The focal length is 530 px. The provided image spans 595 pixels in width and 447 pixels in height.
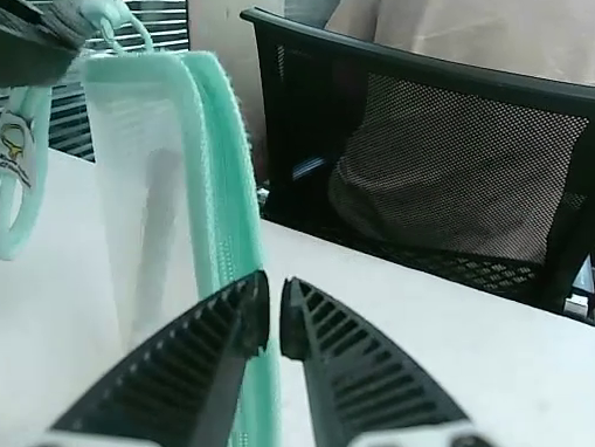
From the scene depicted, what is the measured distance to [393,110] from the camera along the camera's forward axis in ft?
2.080

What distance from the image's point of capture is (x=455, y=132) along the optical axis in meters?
0.612

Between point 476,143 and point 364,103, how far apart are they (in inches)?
5.62

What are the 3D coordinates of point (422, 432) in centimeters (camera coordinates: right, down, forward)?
(1.9, 3.1, 7.9)

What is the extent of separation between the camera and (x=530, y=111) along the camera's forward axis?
0.556 meters

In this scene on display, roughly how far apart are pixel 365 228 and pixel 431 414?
69.3 cm

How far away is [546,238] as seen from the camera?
66.9cm

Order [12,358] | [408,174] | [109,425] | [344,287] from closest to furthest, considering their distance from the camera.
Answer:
[109,425], [12,358], [344,287], [408,174]

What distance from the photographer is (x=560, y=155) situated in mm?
577

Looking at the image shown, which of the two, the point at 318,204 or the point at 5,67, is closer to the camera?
the point at 5,67

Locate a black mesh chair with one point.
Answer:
(455, 150)

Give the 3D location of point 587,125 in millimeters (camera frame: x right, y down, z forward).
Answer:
(296, -100, 535)

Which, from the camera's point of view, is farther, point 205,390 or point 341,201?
point 341,201

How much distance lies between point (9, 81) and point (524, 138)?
1.766 ft

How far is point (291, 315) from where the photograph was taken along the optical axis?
12.0cm

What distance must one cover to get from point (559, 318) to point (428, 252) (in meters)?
0.278

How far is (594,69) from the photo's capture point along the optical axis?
2.585ft

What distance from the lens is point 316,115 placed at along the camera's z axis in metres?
0.697
